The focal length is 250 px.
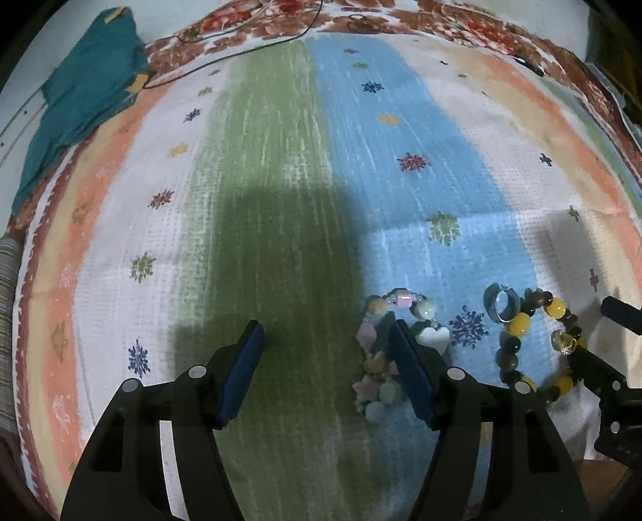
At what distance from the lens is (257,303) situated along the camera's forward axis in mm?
120

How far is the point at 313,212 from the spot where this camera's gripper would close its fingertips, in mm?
66

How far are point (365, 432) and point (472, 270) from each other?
0.101 metres

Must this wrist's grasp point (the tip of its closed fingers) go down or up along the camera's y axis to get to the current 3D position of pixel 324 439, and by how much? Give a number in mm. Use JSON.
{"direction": "down", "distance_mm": 45}

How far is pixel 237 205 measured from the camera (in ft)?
0.478

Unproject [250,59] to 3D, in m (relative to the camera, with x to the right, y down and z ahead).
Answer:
(-0.107, -0.294, 0.251)

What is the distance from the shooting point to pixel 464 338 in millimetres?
107

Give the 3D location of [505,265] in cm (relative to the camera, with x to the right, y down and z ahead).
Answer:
(10.6, 0.1, 11.7)

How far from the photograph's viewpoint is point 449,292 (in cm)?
11.6

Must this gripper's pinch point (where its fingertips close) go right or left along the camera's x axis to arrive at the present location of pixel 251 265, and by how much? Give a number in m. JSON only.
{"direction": "left", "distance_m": 0.039}

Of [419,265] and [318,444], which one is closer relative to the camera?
[318,444]

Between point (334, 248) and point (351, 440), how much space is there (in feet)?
0.321

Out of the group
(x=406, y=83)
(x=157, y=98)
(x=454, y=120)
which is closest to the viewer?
(x=454, y=120)

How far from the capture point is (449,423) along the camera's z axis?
0.171ft

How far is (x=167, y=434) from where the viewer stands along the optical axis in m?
0.090

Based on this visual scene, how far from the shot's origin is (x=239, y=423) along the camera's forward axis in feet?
0.312

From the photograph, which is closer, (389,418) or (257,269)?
(389,418)

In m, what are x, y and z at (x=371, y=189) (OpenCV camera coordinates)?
(0.028, -0.046, 0.144)

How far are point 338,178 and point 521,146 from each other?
182 millimetres

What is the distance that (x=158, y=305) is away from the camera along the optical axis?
119 millimetres

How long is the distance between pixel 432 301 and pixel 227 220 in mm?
125

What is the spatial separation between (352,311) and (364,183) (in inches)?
3.13

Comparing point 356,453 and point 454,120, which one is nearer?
point 356,453

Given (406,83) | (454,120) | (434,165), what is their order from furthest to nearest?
1. (406,83)
2. (454,120)
3. (434,165)

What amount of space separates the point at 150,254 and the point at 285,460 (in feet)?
0.478

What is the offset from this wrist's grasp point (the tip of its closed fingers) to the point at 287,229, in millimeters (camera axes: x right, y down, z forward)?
(-21, -54, 6)

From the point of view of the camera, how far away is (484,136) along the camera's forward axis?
0.525 ft
